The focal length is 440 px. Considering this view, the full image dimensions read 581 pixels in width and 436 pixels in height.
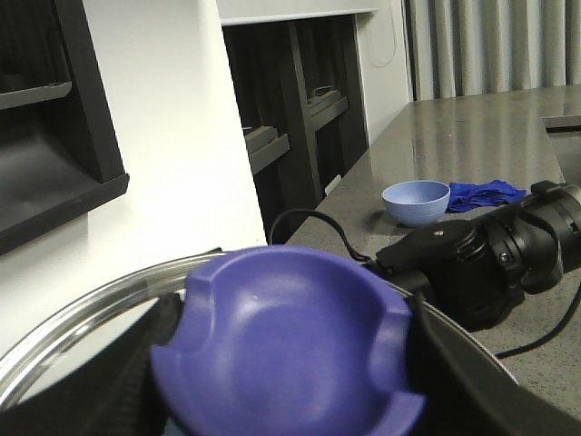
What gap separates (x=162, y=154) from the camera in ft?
2.130

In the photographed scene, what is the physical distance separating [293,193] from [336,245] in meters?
0.835

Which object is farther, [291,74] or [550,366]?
[291,74]

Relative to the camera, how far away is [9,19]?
0.409 meters

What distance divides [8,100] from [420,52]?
2175mm

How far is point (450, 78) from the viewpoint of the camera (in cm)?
225.6

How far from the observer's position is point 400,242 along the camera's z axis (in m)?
0.320

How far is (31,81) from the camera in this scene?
0.432 meters

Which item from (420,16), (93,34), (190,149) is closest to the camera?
(93,34)

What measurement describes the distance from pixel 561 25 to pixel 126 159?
2088 mm

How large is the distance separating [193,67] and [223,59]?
91 millimetres

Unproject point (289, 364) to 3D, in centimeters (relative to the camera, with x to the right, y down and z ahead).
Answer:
(0.0, 3.5, 9.4)

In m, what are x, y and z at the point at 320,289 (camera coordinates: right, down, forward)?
(0.007, 0.022, 0.108)

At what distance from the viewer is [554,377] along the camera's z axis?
1.779 ft

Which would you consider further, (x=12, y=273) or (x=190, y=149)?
(x=190, y=149)

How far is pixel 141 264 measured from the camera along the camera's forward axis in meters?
0.614

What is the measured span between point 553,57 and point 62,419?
95.04 inches

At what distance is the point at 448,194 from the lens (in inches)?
36.34

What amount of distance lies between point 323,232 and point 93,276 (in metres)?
0.576

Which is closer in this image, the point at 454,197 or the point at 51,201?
the point at 51,201

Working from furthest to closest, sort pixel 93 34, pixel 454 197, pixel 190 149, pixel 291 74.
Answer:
pixel 291 74, pixel 454 197, pixel 190 149, pixel 93 34

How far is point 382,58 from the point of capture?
228.8 centimetres

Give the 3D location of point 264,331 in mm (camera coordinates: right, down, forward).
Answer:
(-6, 30, 99)
